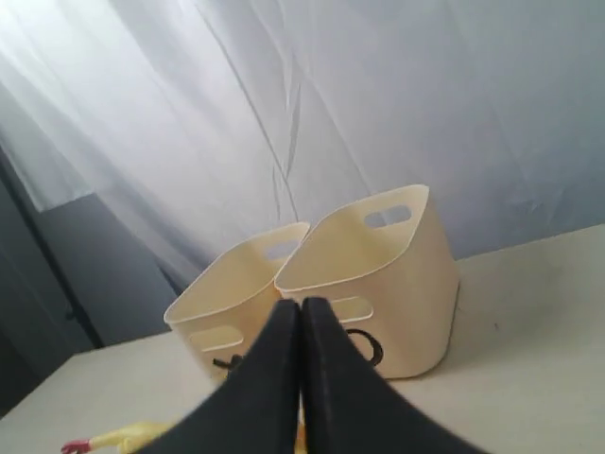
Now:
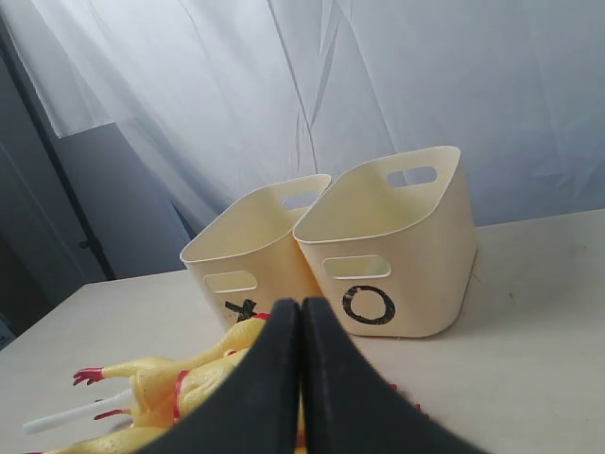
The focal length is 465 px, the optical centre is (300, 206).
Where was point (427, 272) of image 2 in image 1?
[409, 309]
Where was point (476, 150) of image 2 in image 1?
[448, 186]
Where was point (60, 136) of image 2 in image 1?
[40, 210]
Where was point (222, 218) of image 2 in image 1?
[205, 274]
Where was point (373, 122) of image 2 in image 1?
[347, 168]
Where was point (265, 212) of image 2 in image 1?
[248, 265]
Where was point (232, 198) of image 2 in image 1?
[215, 254]
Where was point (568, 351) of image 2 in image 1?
[555, 375]
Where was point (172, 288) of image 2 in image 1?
[161, 353]
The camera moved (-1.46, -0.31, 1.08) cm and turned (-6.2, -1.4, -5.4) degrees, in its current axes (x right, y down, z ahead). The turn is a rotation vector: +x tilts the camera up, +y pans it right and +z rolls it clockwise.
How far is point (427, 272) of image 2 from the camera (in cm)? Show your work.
Same point in image 1: (409, 309)
Lens distortion: small
Without the rotation = (409, 309) rotated by (6.2, 1.4, 5.4) degrees = (411, 268)
Parallax in x = 411 − 427 = -16 px
Pixels from centre = 411 − 300 = 111 px
Depth = (focal length × move right − pixels from centre × move ahead) ÷ parallax = (465 × (-1.46) − 111 × 1.08) ÷ (-16) = (-678.9 − 119.88) ÷ (-16) = -798.78 ÷ (-16) = 49.9 cm
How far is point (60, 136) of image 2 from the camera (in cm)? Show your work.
Same point in image 1: (40, 210)
Lens distortion: small
Without the rotation = (40, 210) rotated by (6.2, 1.4, 5.4) degrees = (56, 136)
Parallax in x = 56 − 60 = -4 px, too small to triangulate
Depth ≈ 125.3 cm
